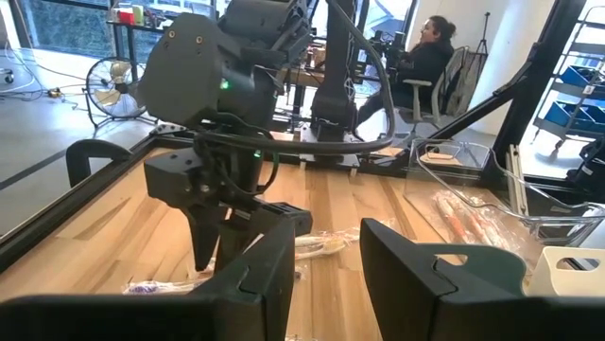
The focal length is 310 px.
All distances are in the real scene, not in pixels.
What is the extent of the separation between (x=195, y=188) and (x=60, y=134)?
312.4 centimetres

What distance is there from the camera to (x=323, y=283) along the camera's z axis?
1.187ft

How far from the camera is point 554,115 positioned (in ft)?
12.797

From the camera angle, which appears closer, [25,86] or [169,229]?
[169,229]

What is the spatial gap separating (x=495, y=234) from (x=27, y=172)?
262.6cm

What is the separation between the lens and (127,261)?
0.349 m

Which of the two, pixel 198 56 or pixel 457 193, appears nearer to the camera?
pixel 198 56

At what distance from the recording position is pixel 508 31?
382.0cm

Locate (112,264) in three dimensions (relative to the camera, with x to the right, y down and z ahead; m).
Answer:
(-0.217, 0.103, 0.343)

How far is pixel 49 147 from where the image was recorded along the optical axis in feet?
7.719

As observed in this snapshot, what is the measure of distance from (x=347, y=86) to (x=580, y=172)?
0.578 meters

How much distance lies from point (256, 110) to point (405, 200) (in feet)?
1.291

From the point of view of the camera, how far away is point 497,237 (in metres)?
0.482

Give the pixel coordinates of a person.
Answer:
[426, 52]

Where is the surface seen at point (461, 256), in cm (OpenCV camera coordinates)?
(17.9, 9.4, 34.6)

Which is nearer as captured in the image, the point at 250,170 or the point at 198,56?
the point at 198,56

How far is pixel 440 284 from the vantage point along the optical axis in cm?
6.2

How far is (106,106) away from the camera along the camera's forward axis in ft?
9.699
